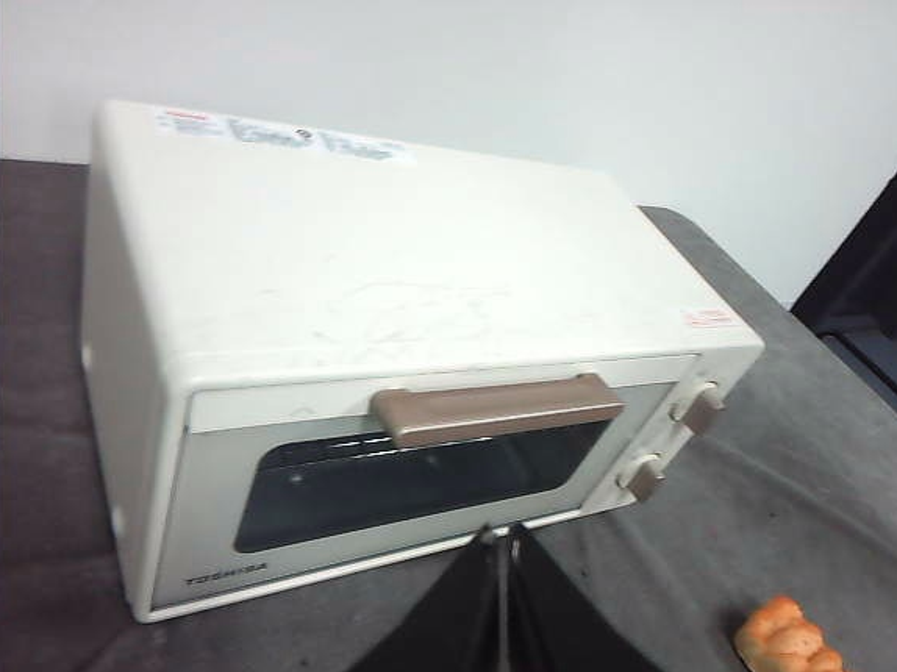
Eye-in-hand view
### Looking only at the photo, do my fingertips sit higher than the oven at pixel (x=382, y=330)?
No.

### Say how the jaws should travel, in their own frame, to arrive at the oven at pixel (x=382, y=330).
Left 2.2 inches / down 0.8 inches / forward 7.9 inches.

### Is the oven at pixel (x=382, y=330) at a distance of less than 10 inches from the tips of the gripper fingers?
Yes.

